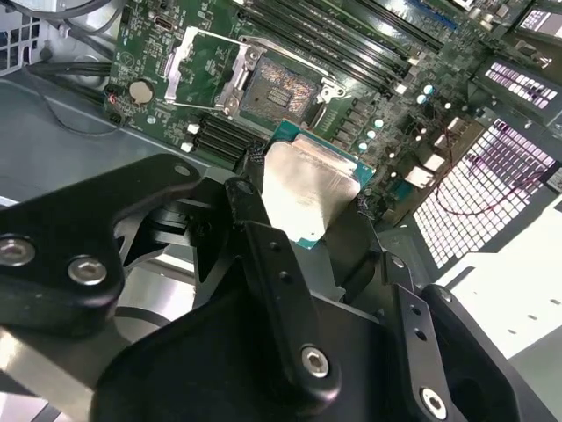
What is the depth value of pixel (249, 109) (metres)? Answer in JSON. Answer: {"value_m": 0.318}
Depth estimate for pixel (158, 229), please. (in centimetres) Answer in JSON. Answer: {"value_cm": 10.1}
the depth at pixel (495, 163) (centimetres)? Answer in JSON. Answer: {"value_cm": 26.6}
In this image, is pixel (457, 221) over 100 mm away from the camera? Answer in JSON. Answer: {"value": true}
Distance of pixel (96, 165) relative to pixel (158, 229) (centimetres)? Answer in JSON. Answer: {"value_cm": 21.0}
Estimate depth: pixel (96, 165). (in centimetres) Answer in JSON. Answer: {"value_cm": 27.6}
